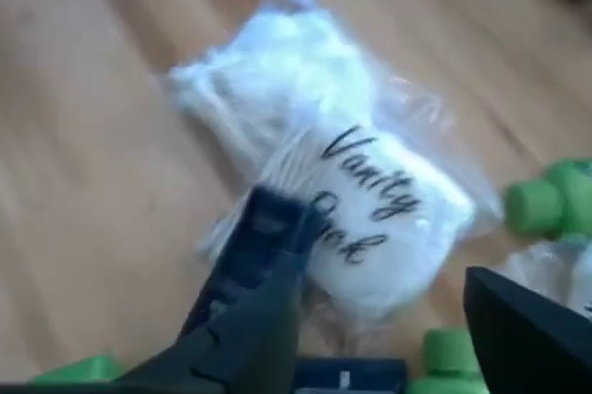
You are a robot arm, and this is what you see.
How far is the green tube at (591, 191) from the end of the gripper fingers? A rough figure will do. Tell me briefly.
0.12 metres, roughly.

